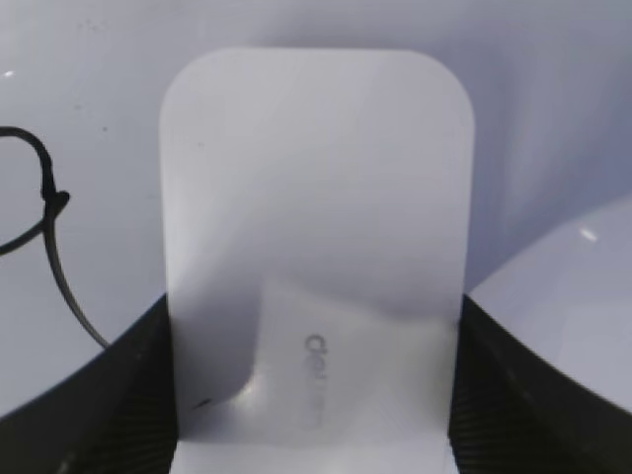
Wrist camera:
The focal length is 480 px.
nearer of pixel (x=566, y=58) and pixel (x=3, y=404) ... pixel (x=566, y=58)
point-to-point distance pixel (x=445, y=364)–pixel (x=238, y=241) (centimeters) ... 5
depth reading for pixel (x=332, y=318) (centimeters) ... 10
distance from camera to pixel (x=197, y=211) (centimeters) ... 10
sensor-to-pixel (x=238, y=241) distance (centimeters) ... 10
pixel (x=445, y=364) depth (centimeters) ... 10
